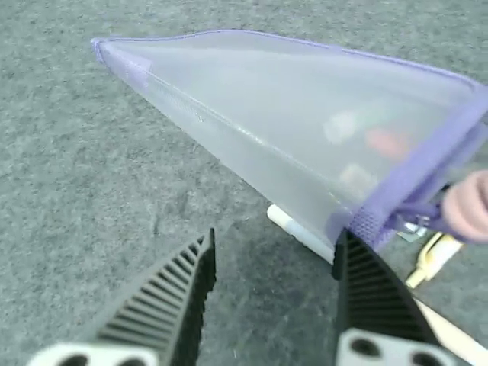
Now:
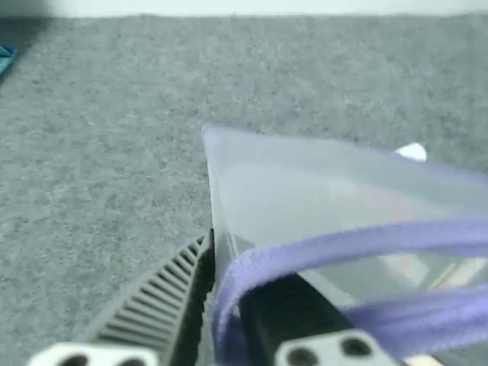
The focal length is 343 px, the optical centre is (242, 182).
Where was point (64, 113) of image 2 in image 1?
[24, 57]
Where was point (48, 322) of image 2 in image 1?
[14, 286]
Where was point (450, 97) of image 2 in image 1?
[458, 35]
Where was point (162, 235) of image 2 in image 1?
[137, 192]
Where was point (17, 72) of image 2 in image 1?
out of view
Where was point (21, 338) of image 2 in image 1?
out of view
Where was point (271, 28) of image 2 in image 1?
out of view
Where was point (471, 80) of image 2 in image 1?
[481, 17]
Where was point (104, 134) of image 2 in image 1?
[70, 79]
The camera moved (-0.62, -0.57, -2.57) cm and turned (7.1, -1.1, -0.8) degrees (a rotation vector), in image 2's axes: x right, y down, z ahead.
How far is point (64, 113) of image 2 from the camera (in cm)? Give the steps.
In image 1: (24, 57)
Lens distortion: small
With the camera's turn undone = (24, 57) rotated by (-7.1, 1.1, 0.8) degrees = (42, 102)
Parallax in x = 42 - 64 = -22 px
Pixels from centre = 42 - 242 = -200 px
Depth = (focal length · move right - pixels from centre · move ahead) / parallax = (343 · (-0.62) - (-200) · (-2.57)) / (-22) = (-212.66 - 514) / (-22) = -726.66 / (-22) = 33.0 cm
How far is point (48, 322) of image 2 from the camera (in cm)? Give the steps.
In image 1: (14, 286)
Lens distortion: small
With the camera's turn undone = (14, 286) rotated by (-7.1, 1.1, 0.8) degrees = (11, 329)
Parallax in x = 11 - 48 = -37 px
Pixels from centre = 11 - 242 = -231 px
Depth = (focal length · move right - pixels from centre · move ahead) / parallax = (343 · (-0.62) - (-231) · (-2.57)) / (-37) = (-212.66 - 593.67) / (-37) = -806.33 / (-37) = 21.8 cm
